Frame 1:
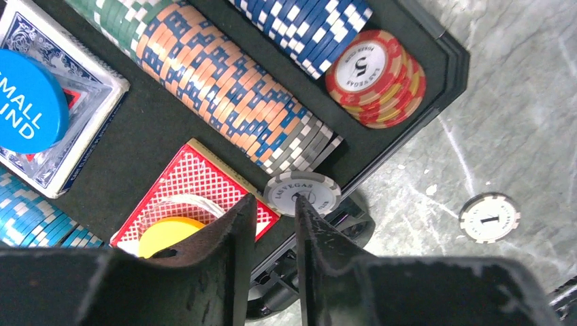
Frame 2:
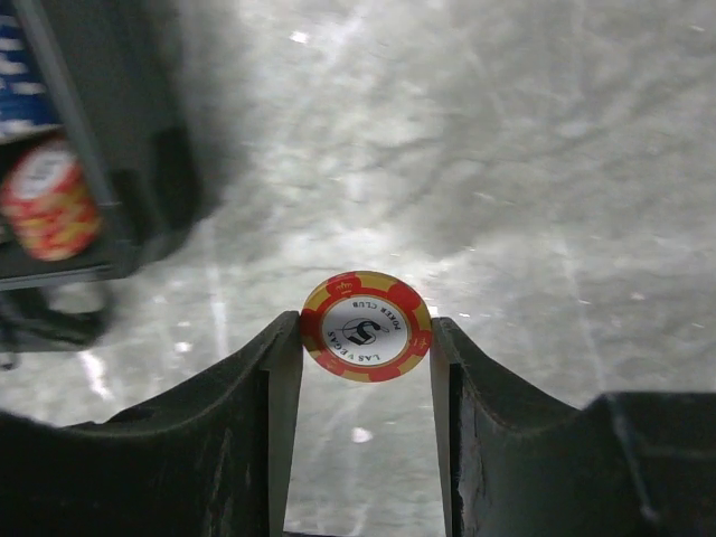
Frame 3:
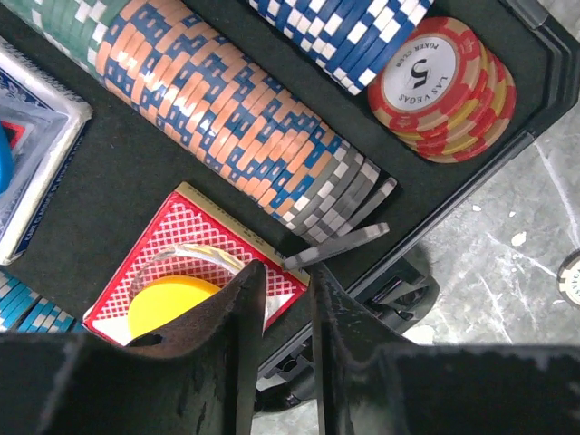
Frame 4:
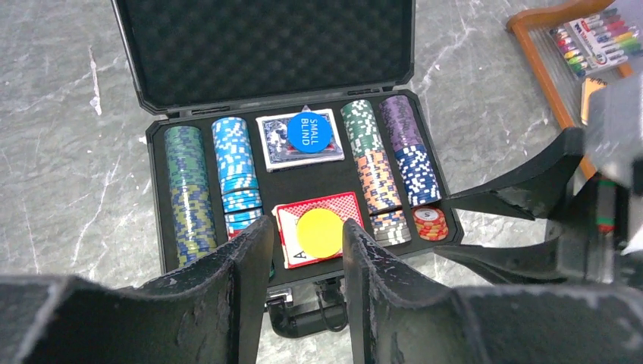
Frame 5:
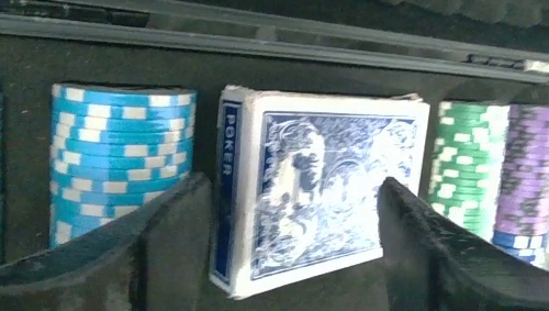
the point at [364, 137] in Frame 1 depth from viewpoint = 15.0 cm
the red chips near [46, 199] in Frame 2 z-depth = 17.6 cm
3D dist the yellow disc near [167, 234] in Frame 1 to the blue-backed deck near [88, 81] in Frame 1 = 8.6 cm
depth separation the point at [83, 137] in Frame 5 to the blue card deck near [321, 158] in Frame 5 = 4.5 cm
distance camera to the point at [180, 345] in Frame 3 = 7.0 cm
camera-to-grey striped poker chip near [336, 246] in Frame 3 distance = 13.5 cm
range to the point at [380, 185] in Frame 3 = 13.7 cm
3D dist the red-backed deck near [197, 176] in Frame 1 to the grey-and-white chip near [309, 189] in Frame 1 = 6.1 cm
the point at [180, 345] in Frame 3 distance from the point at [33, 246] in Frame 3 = 14.7 cm
